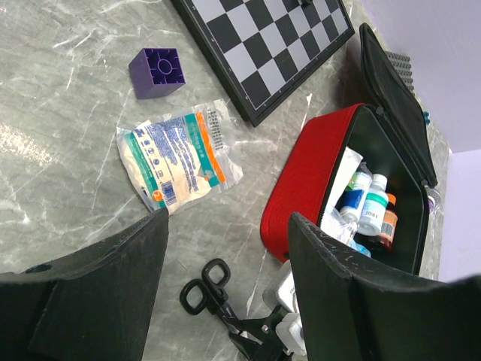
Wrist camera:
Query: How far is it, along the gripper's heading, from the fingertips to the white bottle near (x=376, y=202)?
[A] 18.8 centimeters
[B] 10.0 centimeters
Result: [A]
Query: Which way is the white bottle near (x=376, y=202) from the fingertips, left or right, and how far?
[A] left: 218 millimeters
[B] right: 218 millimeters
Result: [B]
